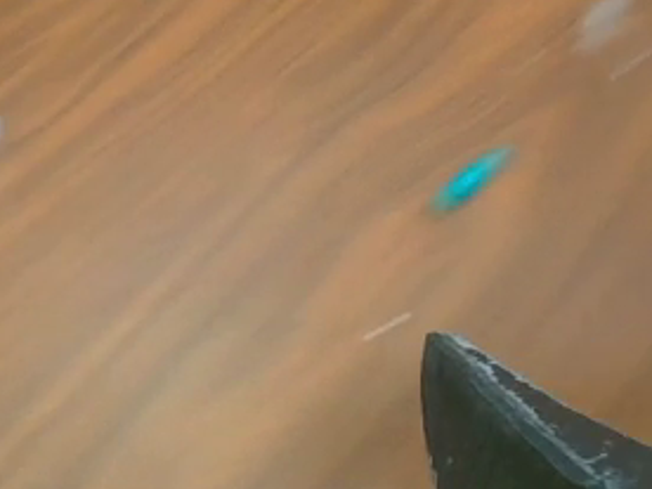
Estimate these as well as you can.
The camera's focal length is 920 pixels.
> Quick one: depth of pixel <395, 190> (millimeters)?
about 449 millimeters
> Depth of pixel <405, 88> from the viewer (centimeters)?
about 47 centimeters
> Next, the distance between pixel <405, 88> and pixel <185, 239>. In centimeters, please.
about 14 centimeters
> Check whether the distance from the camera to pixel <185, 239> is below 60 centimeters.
yes
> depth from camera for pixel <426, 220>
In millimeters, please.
about 447 millimeters
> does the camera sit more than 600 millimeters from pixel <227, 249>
no
